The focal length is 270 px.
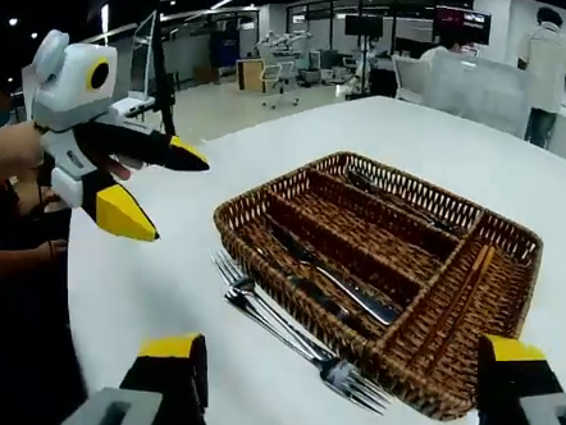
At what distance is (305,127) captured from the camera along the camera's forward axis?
2.366 feet

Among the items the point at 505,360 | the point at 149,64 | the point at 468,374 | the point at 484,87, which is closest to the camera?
the point at 505,360

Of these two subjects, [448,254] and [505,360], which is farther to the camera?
[448,254]

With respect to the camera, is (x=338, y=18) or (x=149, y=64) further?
(x=338, y=18)

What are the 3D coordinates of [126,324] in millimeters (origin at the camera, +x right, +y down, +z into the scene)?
(-195, 127, 263)

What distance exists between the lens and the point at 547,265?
0.231m

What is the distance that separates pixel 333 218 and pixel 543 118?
232.0cm

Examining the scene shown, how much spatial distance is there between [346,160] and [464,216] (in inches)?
8.54

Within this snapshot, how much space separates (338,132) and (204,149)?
0.348 metres

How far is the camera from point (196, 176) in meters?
0.540

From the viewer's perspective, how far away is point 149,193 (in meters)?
0.509

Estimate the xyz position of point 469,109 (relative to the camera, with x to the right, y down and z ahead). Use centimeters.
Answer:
(67.1, -40.0, 77.8)

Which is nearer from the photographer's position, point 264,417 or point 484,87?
point 264,417

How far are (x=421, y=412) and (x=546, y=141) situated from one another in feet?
8.353

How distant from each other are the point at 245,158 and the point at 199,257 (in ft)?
0.983

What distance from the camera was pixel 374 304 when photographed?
245 millimetres

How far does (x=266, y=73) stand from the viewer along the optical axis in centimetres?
376.1

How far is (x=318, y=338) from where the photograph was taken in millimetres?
230

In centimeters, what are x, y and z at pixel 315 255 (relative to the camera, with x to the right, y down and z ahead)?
(3.8, 5.0, 31.4)

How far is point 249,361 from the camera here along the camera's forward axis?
0.222m

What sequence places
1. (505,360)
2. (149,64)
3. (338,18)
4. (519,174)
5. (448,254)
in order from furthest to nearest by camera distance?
1. (338,18)
2. (149,64)
3. (519,174)
4. (448,254)
5. (505,360)

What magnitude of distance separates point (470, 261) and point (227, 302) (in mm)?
289

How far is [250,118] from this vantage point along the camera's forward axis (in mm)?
3395
